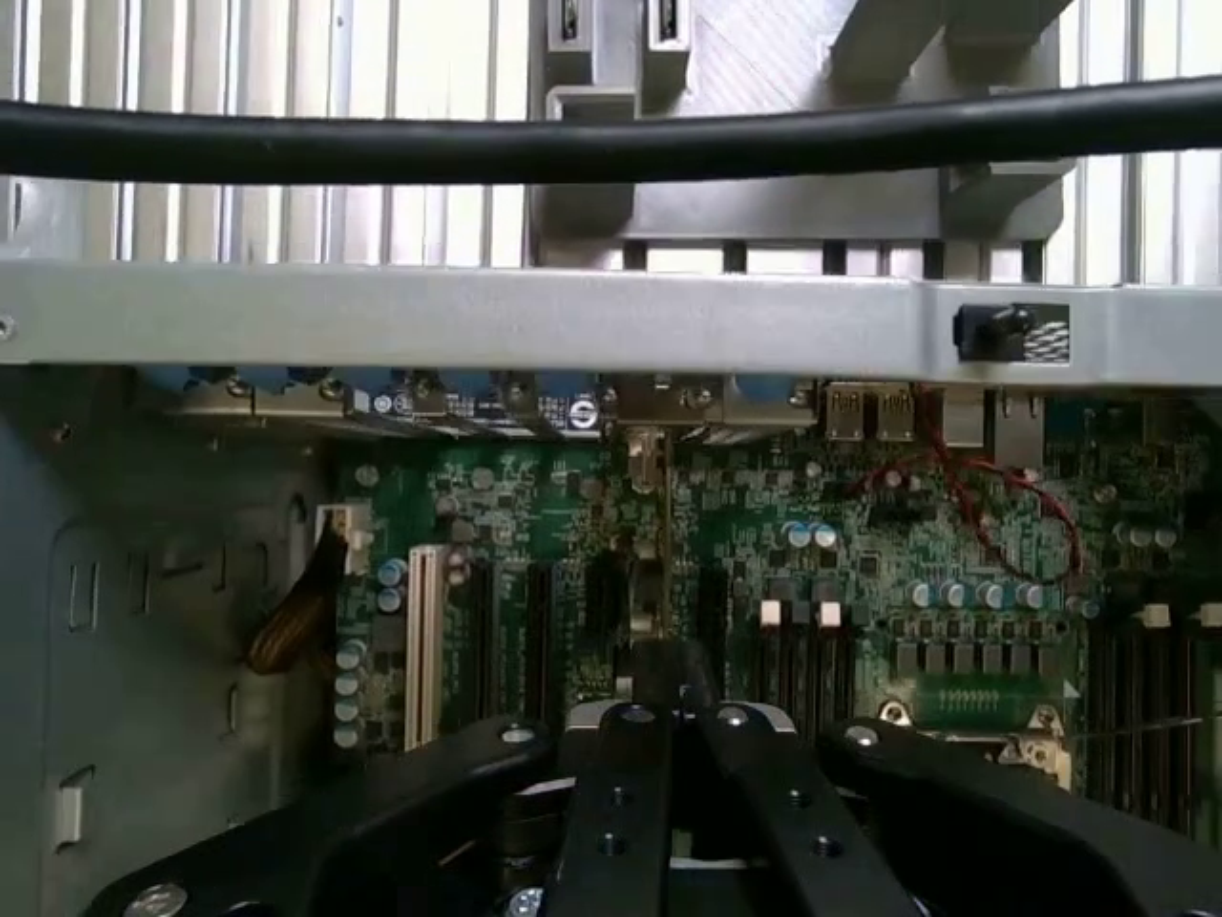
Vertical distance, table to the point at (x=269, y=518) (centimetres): 5.6
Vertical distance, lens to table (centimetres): 29.5
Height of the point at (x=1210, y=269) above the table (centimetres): 0.0
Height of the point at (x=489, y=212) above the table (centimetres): 0.0
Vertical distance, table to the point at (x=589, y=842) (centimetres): 21.4
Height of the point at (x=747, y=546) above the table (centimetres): 2.1
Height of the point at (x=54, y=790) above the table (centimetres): 14.7
